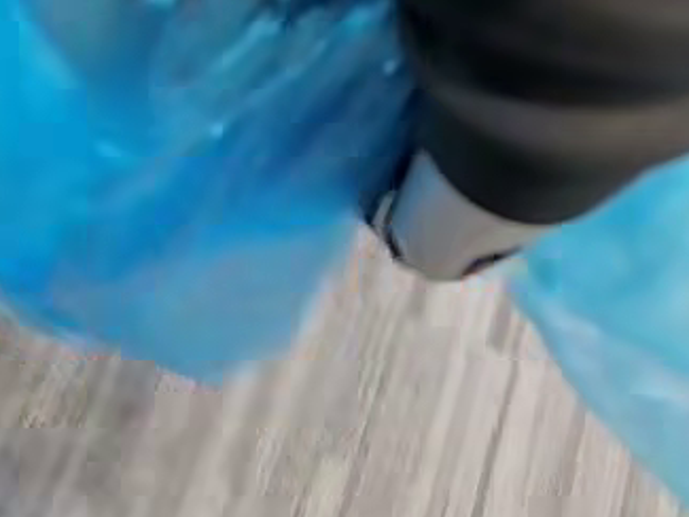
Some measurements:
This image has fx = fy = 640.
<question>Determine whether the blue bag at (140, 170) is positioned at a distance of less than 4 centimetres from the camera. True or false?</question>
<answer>False.</answer>
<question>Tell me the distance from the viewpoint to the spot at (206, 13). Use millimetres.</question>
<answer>67 millimetres.</answer>
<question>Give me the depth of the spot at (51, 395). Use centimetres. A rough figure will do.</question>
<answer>53 centimetres.</answer>
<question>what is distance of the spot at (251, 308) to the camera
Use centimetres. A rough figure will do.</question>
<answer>10 centimetres.</answer>
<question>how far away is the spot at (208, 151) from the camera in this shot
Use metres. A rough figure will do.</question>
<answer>0.08 metres.</answer>
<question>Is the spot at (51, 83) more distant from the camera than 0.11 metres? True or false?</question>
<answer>False.</answer>
